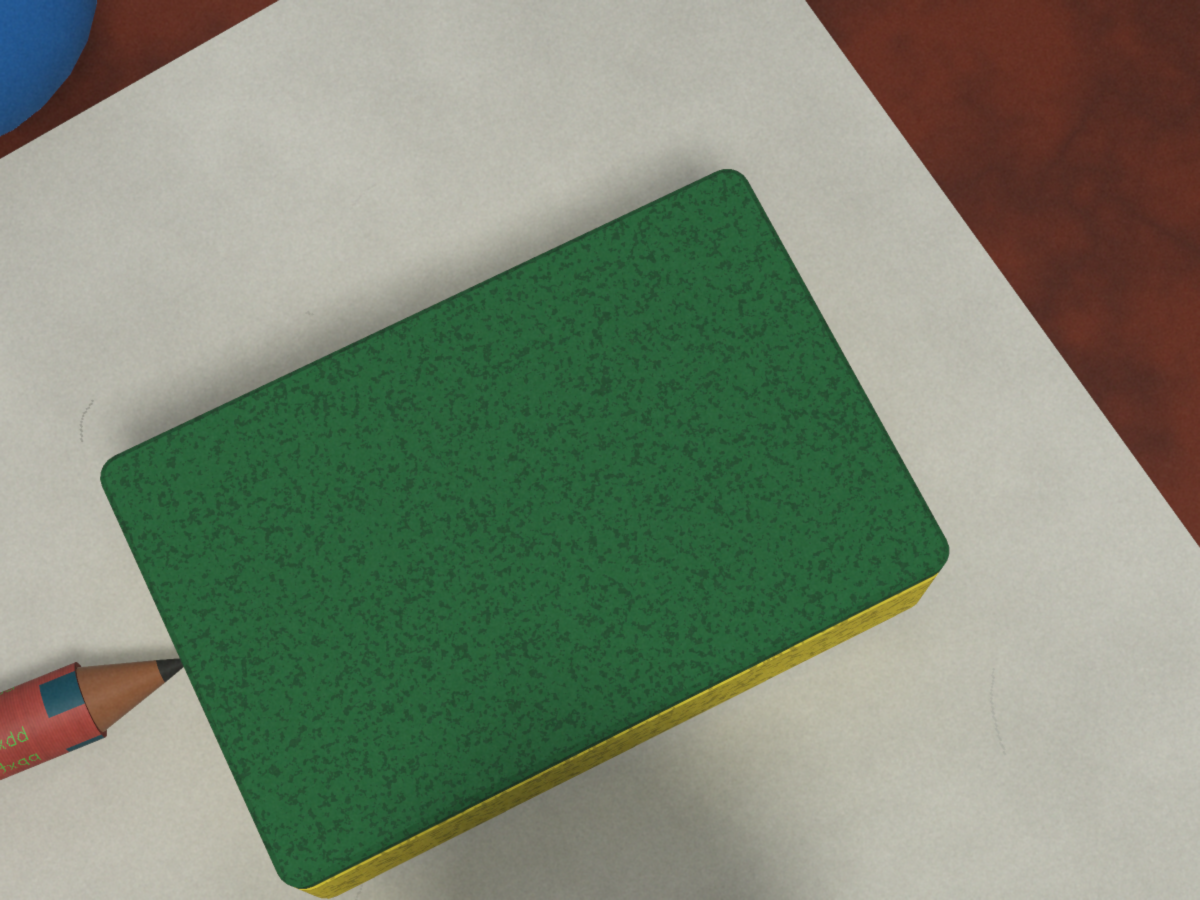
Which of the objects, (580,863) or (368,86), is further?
(368,86)

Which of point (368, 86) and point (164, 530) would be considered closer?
point (164, 530)

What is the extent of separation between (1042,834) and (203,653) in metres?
0.138

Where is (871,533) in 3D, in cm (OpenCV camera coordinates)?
(4.2, 1.3, 33.1)

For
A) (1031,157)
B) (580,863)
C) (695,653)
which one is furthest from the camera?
(1031,157)

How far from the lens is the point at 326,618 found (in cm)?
32.8

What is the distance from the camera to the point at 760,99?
1.266 ft

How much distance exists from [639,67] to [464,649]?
0.390 feet

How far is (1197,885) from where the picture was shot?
35.0cm

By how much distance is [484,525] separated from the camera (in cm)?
33.2

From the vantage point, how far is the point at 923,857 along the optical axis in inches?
13.84

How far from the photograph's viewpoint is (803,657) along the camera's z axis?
1.154 ft

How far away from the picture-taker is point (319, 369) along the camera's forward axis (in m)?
0.338

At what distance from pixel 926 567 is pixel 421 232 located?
111mm

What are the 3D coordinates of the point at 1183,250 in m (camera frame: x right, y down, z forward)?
(0.102, -0.035, 0.379)

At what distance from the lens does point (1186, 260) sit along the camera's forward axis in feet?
1.241

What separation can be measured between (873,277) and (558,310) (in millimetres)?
66

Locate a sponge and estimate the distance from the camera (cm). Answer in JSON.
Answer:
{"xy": [522, 532], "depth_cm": 33.2}
